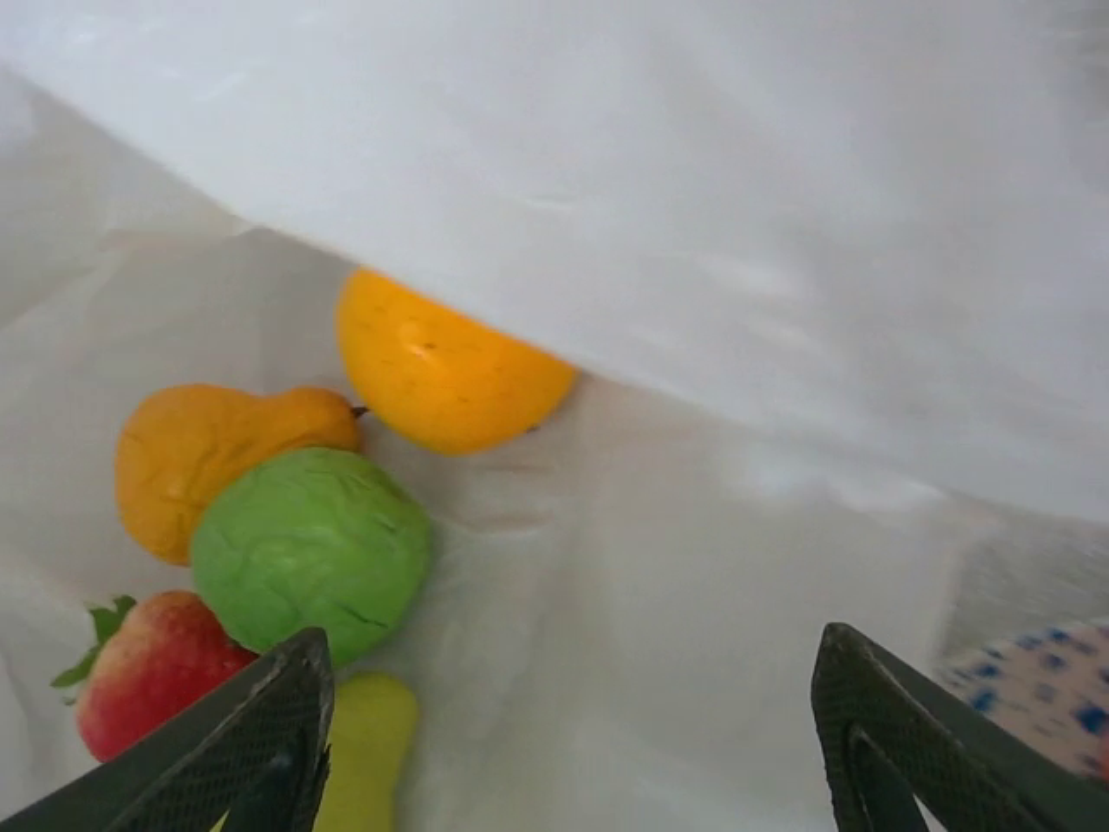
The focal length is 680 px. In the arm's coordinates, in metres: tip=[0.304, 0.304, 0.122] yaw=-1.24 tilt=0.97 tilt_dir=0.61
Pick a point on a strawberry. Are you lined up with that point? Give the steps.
Strawberry: at (148, 673)
Spot straight below the gripper: (725, 708)
Gap right in the image: about -0.163 m
Gap up in the image: about 0.011 m
Image right, in the arm's axes = (cos(yaw), sin(yaw)) = (cos(-1.24), sin(-1.24)) = (0.325, -0.946)
Image up, in the arm's axes = (-sin(yaw), cos(yaw)) = (0.946, 0.325)
Move = gap right * image right + gap up * image up = -0.163 * (0.325, -0.946) + 0.011 * (0.946, 0.325) = (-0.043, 0.158) m
Target = tip + move = (0.304, 0.304) + (-0.043, 0.158) = (0.261, 0.462) m
Distance to move = sqrt((-0.043)^2 + 0.158^2) = 0.164 m
Lined up (within 0.02 m)? 0.164 >= 0.02, so no
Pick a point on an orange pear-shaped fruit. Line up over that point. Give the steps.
Orange pear-shaped fruit: at (217, 455)
Spot straight below the gripper: (725, 708)
Gap right in the image: about -0.153 m
Gap up in the image: about 0.080 m
Image right, in the arm's axes = (cos(yaw), sin(yaw)) = (cos(-1.24), sin(-1.24)) = (0.325, -0.946)
Image up, in the arm's axes = (-sin(yaw), cos(yaw)) = (0.946, 0.325)
Move = gap right * image right + gap up * image up = -0.153 * (0.325, -0.946) + 0.080 * (0.946, 0.325) = (0.026, 0.171) m
Target = tip + move = (0.304, 0.304) + (0.026, 0.171) = (0.330, 0.475) m
Distance to move = sqrt(0.026^2 + 0.171^2) = 0.173 m
Lined up to begin with (within 0.02 m)? 0.173 >= 0.02, so no
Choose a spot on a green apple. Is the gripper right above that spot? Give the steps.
Green apple: at (312, 546)
Spot straight below the gripper: (725, 708)
Gap right in the image: about -0.104 m
Gap up in the image: about 0.043 m
Image right, in the arm's axes = (cos(yaw), sin(yaw)) = (cos(-1.24), sin(-1.24)) = (0.325, -0.946)
Image up, in the arm's axes = (-sin(yaw), cos(yaw)) = (0.946, 0.325)
Move = gap right * image right + gap up * image up = -0.104 * (0.325, -0.946) + 0.043 * (0.946, 0.325) = (0.007, 0.112) m
Target = tip + move = (0.304, 0.304) + (0.007, 0.112) = (0.311, 0.416) m
Distance to move = sqrt(0.007^2 + 0.112^2) = 0.112 m
Lined up (within 0.02 m)? 0.112 >= 0.02, so no
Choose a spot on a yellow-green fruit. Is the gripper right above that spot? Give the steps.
Yellow-green fruit: at (368, 754)
Spot straight below the gripper: (725, 708)
Gap right in the image: about -0.099 m
Gap up in the image: about -0.011 m
Image right, in the arm's axes = (cos(yaw), sin(yaw)) = (cos(-1.24), sin(-1.24)) = (0.325, -0.946)
Image up, in the arm's axes = (-sin(yaw), cos(yaw)) = (0.946, 0.325)
Move = gap right * image right + gap up * image up = -0.099 * (0.325, -0.946) + (-0.011) * (0.946, 0.325) = (-0.043, 0.090) m
Target = tip + move = (0.304, 0.304) + (-0.043, 0.090) = (0.261, 0.394) m
Distance to move = sqrt((-0.043)^2 + 0.090^2) = 0.100 m
Lined up (within 0.02 m)? 0.100 >= 0.02, so no
